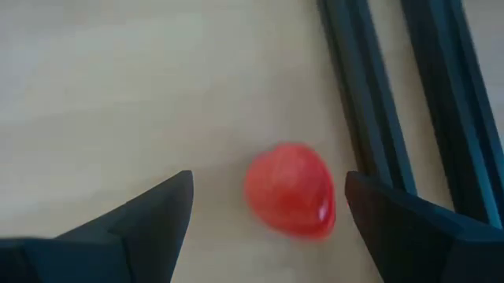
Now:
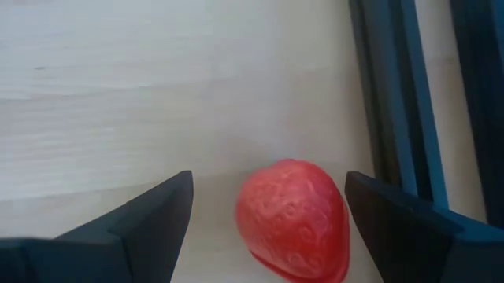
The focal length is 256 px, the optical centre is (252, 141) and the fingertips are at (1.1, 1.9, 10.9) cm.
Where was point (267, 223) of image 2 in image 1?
[270, 200]
